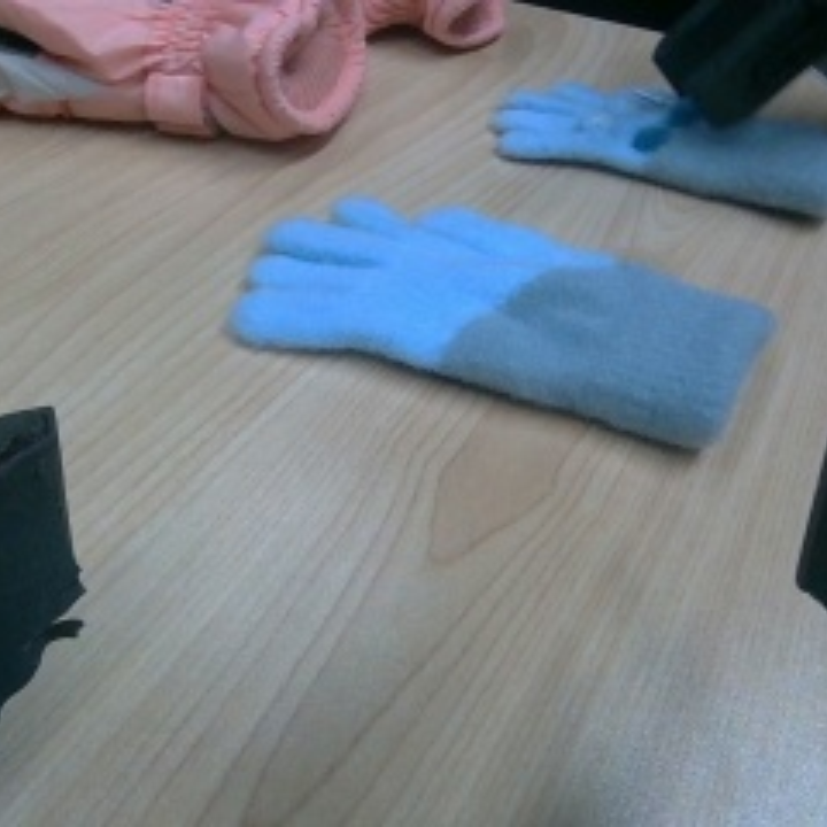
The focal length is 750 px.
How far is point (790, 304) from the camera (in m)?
0.218
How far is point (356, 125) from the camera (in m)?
0.296
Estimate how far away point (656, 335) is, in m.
0.177
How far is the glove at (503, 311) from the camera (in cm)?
19.2
